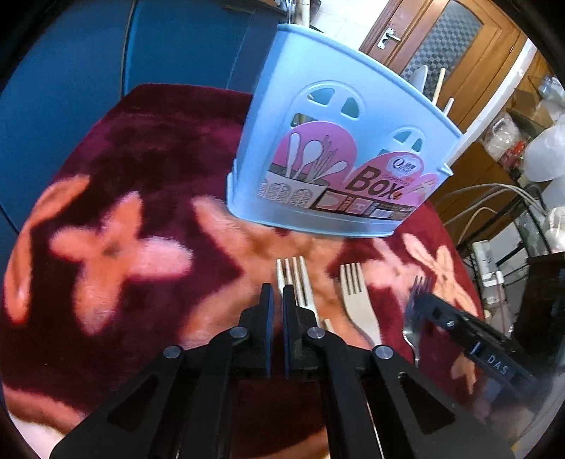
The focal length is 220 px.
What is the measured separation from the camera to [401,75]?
93.7 cm

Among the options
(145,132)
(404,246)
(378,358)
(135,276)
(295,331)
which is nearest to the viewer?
(378,358)

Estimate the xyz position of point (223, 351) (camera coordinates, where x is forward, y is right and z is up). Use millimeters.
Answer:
(67, -21, -41)

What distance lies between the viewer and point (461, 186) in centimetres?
89.7

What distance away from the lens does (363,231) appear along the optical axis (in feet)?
0.673

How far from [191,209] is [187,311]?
0.255ft

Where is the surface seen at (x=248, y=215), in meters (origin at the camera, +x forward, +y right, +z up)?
(0.167, -0.026, 0.016)

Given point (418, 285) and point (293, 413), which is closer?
point (293, 413)

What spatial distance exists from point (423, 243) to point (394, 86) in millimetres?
243

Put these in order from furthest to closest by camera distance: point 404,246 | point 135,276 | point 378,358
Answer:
1. point 404,246
2. point 135,276
3. point 378,358

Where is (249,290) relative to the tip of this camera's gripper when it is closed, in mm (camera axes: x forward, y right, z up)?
(3, -21, 0)

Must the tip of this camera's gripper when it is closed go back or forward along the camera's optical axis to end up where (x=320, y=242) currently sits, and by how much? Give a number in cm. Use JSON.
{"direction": "forward", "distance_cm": 5.0}

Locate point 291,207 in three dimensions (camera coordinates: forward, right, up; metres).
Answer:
(0.161, 0.007, 0.021)

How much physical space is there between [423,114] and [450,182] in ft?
4.426

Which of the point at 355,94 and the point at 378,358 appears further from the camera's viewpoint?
the point at 355,94

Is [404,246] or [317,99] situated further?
[404,246]

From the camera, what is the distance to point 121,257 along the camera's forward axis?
108 millimetres

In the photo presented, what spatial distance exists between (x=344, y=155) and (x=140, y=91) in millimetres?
345

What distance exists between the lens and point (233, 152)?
0.214 meters

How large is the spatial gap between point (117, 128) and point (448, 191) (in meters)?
1.468

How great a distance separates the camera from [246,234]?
15.8cm

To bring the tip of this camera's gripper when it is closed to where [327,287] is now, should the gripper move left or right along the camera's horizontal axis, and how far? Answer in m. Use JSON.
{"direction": "right", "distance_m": 0.034}

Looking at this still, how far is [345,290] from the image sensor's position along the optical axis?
0.503 ft

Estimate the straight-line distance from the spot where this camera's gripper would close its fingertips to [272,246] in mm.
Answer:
40

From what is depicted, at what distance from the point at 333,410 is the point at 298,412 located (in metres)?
0.071

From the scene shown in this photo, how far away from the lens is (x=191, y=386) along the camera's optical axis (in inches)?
2.38

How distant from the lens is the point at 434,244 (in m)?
0.273
